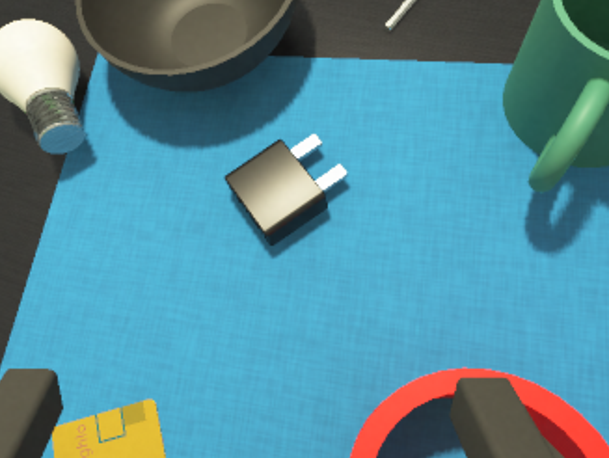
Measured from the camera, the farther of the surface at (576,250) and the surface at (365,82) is the surface at (365,82).
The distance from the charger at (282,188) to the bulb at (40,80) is 14.4cm.
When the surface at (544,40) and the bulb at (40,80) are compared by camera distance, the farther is the bulb at (40,80).
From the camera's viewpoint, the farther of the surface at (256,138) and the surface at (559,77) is the surface at (256,138).
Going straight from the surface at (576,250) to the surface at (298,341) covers 13.3cm.
